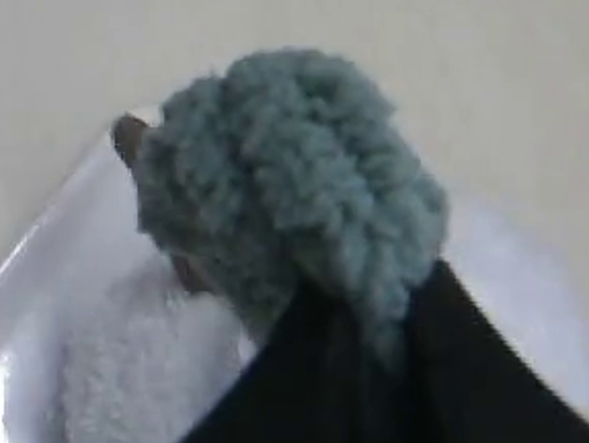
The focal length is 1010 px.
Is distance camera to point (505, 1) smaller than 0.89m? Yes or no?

yes

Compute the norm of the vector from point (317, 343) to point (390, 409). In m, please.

0.02m

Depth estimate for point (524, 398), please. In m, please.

0.09m

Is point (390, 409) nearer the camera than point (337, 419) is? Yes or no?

no

